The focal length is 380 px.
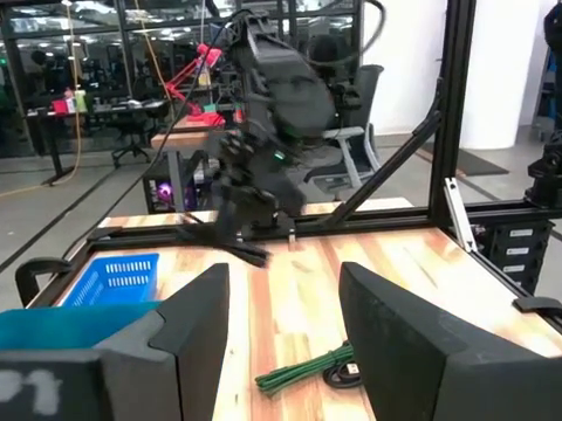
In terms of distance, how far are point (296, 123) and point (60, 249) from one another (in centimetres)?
276.6

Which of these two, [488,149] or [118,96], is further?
[488,149]

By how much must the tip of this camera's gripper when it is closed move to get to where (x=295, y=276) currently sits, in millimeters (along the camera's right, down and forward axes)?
(22, 95, 555)

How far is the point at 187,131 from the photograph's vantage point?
2.121m

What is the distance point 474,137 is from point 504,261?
4263mm

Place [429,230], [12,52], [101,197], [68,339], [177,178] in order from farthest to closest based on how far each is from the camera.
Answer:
[12,52]
[101,197]
[177,178]
[429,230]
[68,339]

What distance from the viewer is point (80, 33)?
4042 mm

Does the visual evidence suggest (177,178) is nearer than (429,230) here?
No

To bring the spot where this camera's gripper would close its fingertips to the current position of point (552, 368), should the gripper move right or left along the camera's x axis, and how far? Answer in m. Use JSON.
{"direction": "right", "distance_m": 0.027}

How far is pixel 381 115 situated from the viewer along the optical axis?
186.41 inches

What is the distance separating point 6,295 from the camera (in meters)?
2.112

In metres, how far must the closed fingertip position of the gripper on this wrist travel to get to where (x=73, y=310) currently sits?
0.474

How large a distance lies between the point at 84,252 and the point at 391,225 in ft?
2.098

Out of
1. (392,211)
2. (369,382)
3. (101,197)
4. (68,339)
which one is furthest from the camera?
(101,197)

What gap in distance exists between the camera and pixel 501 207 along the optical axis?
2.821ft

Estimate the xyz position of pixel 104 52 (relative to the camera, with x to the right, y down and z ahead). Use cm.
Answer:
(-198.6, -178.8, 412.4)

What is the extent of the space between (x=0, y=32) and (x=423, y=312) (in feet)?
18.026

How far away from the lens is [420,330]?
2.70 inches

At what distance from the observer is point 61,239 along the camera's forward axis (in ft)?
9.215

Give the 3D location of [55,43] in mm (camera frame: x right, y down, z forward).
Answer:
(-2532, -1877, 4063)

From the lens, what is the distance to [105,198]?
3.644m

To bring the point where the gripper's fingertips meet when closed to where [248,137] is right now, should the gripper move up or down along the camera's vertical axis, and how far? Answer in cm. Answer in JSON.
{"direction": "up", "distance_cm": 10.7}

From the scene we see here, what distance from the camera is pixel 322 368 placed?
0.453 metres

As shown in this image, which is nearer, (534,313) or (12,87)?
(534,313)

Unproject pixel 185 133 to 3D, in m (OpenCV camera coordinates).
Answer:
(-0.542, -0.433, 2.115)

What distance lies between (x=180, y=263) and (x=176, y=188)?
5.231ft

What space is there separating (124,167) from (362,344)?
5090 millimetres
